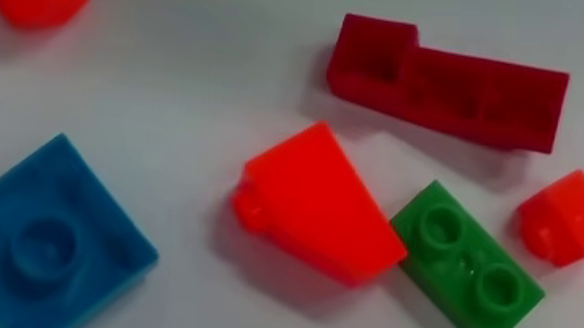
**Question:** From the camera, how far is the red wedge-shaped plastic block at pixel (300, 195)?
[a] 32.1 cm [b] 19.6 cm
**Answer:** b

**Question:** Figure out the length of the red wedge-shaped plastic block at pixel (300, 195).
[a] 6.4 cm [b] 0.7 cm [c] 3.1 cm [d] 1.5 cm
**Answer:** c

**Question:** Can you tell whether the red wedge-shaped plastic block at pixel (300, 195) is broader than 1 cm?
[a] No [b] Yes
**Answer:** b

